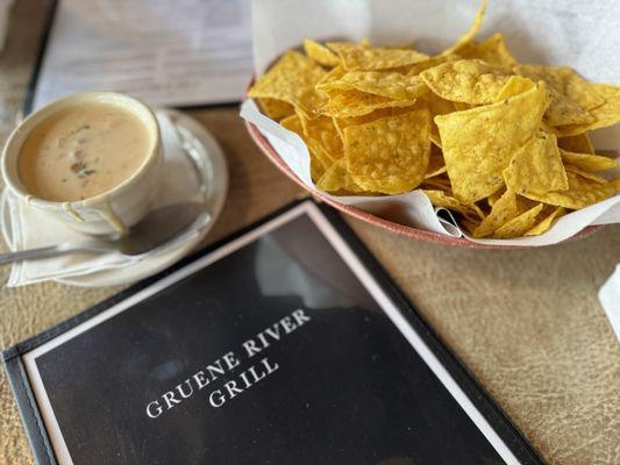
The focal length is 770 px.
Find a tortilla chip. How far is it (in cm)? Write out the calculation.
Position in the image: (487, 141)
Edge pixels: (451, 181), (543, 83)
Size in the image = sqrt((543 - 451)^2 + (181 - 83)^2) = 134 px
Real size: about 6.8 cm
Distance from the camera = focal length * real size / size in the image = 770 * 6.8 / 134 = 39.1 cm
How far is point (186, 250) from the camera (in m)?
0.436
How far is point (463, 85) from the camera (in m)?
0.396
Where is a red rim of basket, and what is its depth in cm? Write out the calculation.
Position in the image: (375, 219)
Edge pixels: (246, 124), (584, 236)
Size in the image = sqrt((584 - 246)^2 + (236 - 124)^2) = 356 px
Real size: about 19.5 cm
Distance from the camera = focal length * real size / size in the image = 770 * 19.5 / 356 = 42.2 cm
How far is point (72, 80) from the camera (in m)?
0.541
